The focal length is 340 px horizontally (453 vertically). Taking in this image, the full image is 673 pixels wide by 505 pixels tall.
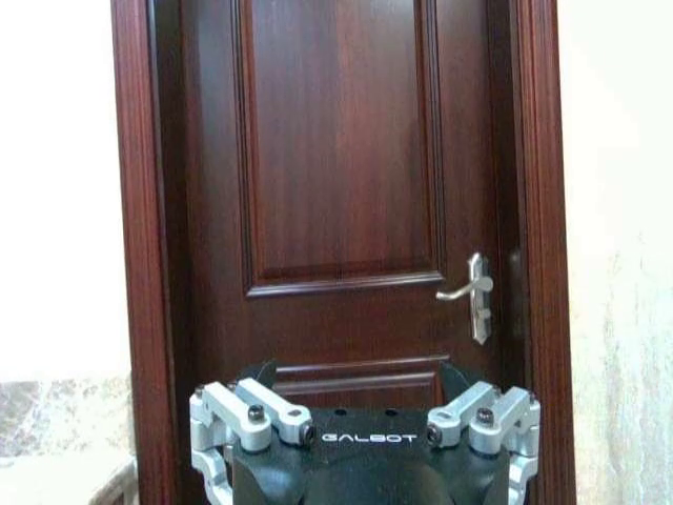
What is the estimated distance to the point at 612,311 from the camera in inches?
24.83

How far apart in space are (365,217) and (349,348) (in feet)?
0.71

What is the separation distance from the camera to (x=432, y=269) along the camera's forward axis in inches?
29.22

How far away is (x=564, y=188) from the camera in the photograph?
24.15 inches

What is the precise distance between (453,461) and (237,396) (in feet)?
0.29

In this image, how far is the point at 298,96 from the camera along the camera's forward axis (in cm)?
75.6

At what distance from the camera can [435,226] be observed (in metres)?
0.74

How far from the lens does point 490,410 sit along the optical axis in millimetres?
129

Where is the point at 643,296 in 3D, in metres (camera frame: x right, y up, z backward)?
(0.552, -0.055, -0.629)

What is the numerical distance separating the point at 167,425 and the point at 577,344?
781 millimetres

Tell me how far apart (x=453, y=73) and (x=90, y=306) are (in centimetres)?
83.1

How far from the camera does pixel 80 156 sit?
0.68 m

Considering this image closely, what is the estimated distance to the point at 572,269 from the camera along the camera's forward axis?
0.63m

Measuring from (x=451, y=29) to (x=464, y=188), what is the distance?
260 millimetres

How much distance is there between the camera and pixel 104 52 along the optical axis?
0.68 m

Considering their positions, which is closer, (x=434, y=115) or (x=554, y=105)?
(x=554, y=105)

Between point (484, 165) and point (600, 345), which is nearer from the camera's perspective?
point (600, 345)

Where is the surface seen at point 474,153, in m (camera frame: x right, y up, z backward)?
(0.285, 0.167, -0.737)

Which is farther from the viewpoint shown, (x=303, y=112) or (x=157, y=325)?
(x=303, y=112)

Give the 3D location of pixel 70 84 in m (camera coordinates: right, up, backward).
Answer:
(-0.547, 0.259, -0.685)

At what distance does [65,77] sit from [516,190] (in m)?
0.91
